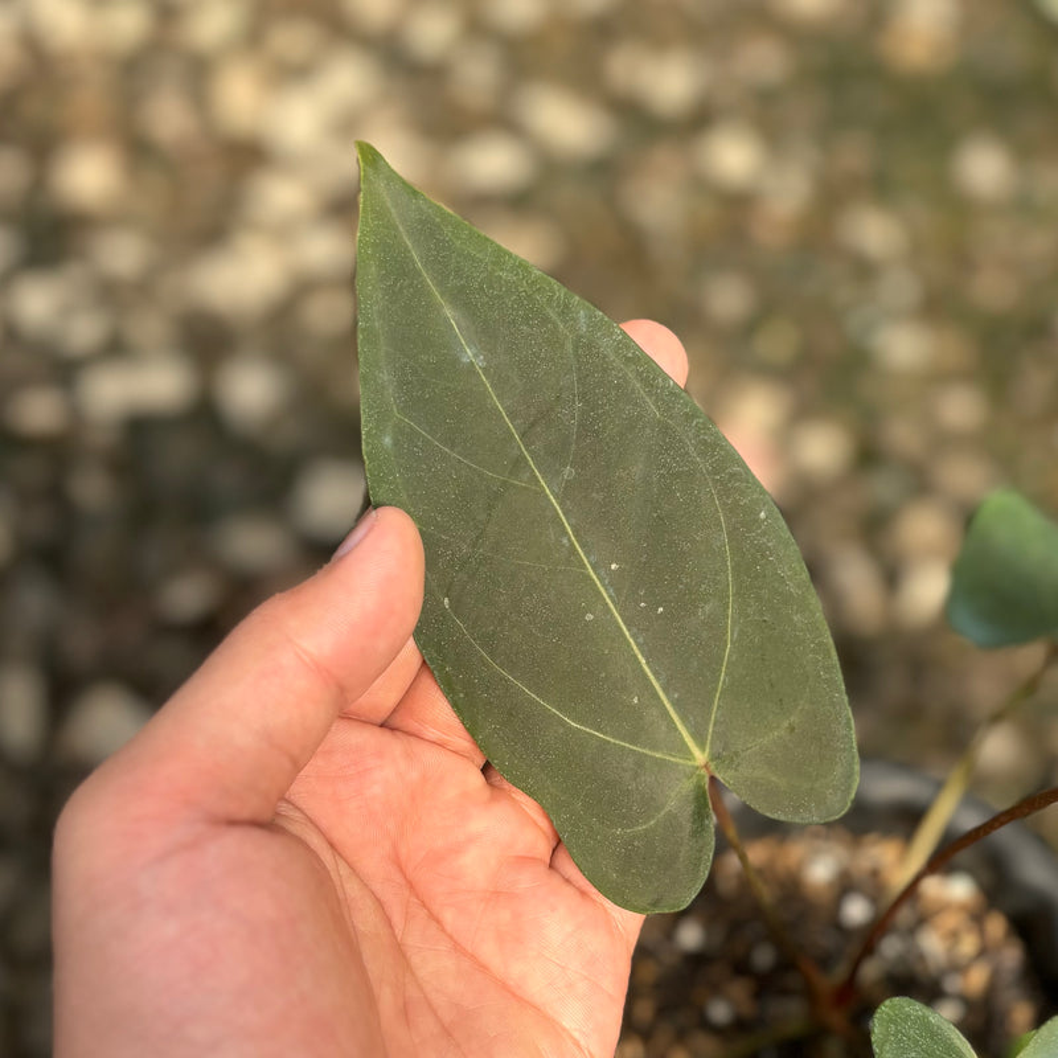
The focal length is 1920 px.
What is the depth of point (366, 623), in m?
0.34
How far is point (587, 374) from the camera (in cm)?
35.1
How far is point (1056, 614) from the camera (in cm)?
36.1
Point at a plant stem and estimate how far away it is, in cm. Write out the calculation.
Pixel: (767, 905)
Edge pixels: (709, 778), (828, 1018)
Size in pixels = √((828 - 709)² + (1018 - 778)²) = 268 px
Physical size ≈ 5.3 cm
Depth = focal length × physical size / size in pixels = 1920 × 5.3 / 268 = 38.0 cm
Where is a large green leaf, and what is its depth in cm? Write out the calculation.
Pixel: (590, 557)
Edge pixels: (363, 144), (706, 869)
Size in pixels = √((706 - 363)² + (869 - 144)²) = 802 px
Physical size ≈ 14.7 cm
Depth = focal length × physical size / size in pixels = 1920 × 14.7 / 802 = 35.2 cm
